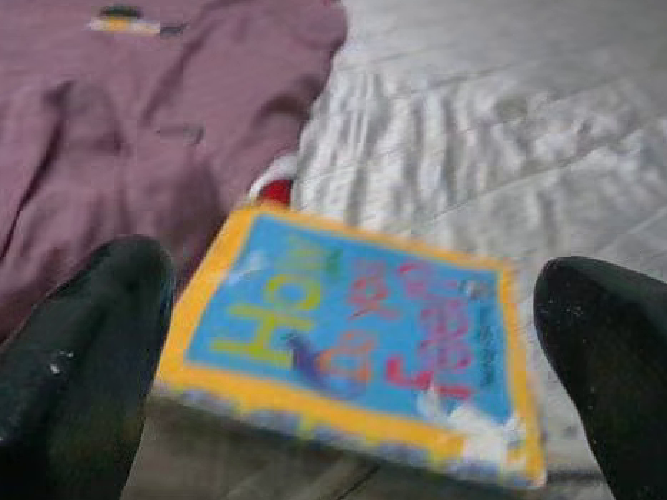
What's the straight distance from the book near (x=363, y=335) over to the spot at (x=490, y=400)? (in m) 0.072 m
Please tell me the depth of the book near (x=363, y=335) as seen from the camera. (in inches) 12.4 in
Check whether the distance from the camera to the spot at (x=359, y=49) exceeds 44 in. no
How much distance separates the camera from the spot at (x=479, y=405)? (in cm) 28.8 cm
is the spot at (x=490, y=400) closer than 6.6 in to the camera no
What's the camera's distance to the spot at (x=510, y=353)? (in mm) 323 mm
